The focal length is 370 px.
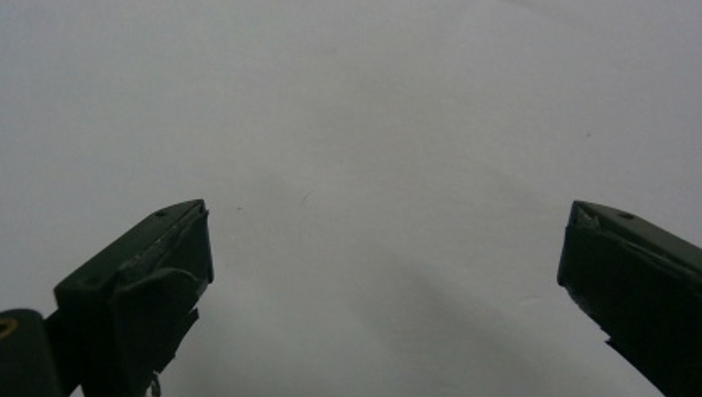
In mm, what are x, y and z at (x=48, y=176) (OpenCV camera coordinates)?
(-140, -10, 167)

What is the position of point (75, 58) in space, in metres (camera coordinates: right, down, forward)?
(-0.151, -0.077, 0.197)

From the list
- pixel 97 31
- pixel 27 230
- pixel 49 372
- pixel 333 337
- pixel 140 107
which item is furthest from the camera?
pixel 97 31

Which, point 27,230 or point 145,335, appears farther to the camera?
point 27,230

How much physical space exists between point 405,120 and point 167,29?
0.145 metres

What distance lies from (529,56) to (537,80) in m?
0.015

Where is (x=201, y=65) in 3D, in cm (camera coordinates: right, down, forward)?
(-7.9, -7.0, 19.1)

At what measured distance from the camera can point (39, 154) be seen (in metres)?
0.172

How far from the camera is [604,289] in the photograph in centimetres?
7.6

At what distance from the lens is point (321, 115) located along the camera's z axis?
174 millimetres

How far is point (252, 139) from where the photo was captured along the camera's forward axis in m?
0.171

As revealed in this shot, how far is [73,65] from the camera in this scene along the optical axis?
0.641 ft

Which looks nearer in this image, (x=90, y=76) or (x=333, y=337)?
(x=333, y=337)

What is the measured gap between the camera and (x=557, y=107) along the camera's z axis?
0.171 metres

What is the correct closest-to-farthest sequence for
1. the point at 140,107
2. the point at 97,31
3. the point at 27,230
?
the point at 27,230 → the point at 140,107 → the point at 97,31

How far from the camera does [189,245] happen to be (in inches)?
3.23

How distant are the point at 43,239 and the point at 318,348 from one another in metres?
0.127

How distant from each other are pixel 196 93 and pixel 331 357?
140 mm

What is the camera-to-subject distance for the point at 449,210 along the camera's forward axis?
0.498ft

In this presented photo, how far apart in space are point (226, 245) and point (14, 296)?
0.280 feet

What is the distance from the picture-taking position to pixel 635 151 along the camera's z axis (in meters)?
0.160

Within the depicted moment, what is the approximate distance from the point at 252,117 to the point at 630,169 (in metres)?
0.170

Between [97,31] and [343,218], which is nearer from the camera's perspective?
[343,218]
